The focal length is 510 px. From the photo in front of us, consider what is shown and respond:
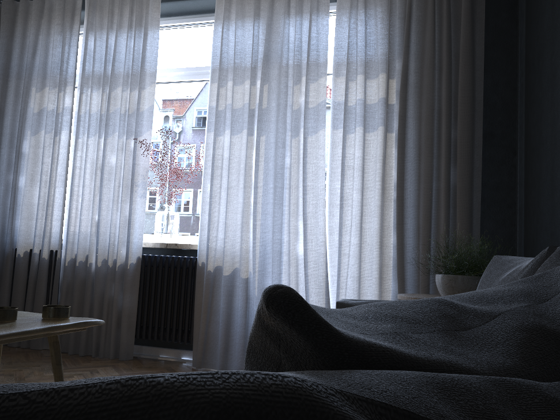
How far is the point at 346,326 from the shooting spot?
0.45 meters

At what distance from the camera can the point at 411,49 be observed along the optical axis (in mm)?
3258

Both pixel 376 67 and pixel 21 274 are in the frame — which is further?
pixel 21 274

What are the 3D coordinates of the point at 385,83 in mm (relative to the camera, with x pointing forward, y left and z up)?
(3306, -682, 817)

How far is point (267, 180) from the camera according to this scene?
3429 millimetres

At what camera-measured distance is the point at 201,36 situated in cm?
416

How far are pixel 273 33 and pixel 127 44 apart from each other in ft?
3.69

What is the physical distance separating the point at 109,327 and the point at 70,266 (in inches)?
21.8

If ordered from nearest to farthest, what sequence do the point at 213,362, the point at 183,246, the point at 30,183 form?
the point at 213,362
the point at 183,246
the point at 30,183

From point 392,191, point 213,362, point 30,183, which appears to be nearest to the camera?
point 392,191

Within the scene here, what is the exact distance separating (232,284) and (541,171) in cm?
196

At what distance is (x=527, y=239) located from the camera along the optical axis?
2.85 m

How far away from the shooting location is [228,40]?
3.62 m

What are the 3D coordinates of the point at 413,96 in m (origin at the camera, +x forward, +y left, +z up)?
(3.24, -0.85, 0.72)

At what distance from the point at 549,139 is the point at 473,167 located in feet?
2.33

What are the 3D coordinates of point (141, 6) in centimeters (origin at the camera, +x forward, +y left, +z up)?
(387, 104, 153)

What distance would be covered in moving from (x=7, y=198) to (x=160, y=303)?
1565 millimetres

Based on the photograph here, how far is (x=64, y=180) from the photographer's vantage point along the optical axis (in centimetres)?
392

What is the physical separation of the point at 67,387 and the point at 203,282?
130 inches

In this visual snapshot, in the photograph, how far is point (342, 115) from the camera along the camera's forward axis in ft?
11.0

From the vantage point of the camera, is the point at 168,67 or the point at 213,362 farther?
the point at 168,67

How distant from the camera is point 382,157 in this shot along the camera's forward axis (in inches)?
128

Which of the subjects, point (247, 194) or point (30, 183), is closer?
point (247, 194)
